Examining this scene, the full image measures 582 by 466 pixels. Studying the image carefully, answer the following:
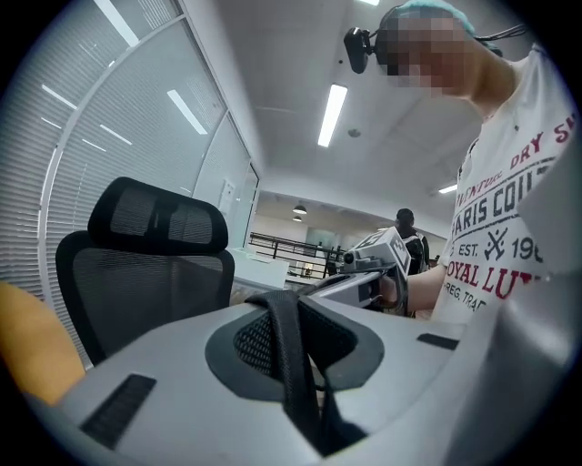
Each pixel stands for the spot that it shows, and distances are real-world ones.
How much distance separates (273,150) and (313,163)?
1.068m

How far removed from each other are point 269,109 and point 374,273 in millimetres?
2774

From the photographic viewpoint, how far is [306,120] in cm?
219.8

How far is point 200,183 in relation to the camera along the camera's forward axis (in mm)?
1177

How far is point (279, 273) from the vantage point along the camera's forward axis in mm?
1224

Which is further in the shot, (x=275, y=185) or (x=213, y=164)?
(x=275, y=185)

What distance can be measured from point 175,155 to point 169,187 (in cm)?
25.3

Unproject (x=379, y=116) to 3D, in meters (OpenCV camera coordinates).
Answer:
(1.638, -2.131, 1.827)

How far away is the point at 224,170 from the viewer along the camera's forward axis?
5.119 feet

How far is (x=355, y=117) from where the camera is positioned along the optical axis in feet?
6.736

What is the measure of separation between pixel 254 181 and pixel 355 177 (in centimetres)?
257.3

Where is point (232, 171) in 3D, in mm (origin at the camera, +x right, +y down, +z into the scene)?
(-833, -846, 1776)

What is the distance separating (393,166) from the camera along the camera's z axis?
117.48 inches

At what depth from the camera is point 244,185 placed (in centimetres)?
235.4

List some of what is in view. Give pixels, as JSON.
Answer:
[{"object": "black strap", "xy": [289, 383]}]

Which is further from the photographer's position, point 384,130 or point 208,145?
point 384,130

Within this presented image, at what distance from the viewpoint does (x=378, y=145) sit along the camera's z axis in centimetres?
252.1

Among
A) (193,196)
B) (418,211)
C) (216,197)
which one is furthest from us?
(418,211)
